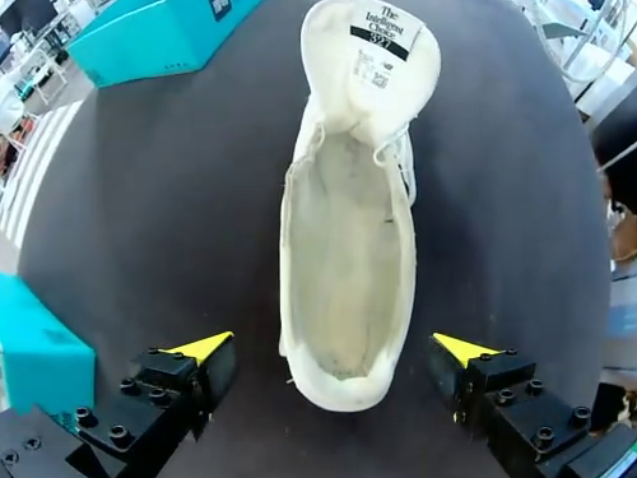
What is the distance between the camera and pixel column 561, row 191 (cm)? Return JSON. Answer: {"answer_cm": 23.8}
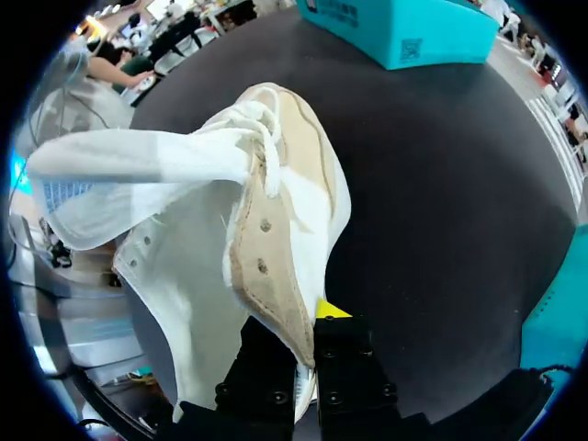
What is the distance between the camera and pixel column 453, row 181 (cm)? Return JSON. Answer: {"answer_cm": 16.1}
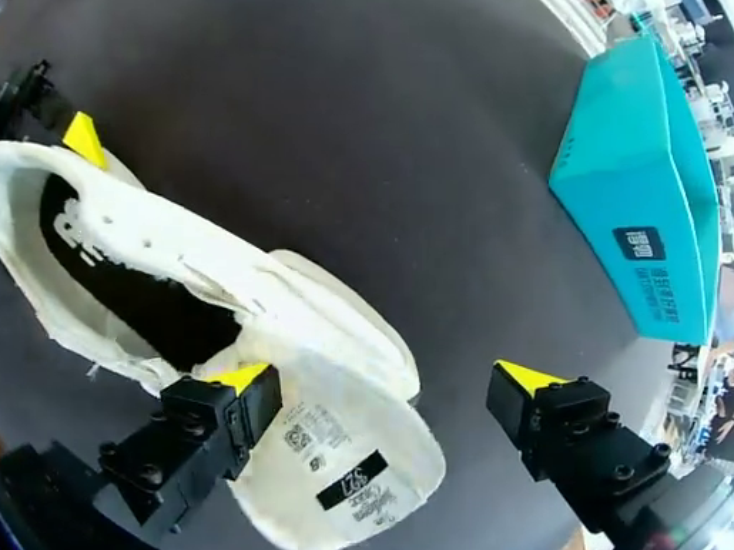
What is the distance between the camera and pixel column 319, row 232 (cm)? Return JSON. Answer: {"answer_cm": 19.6}
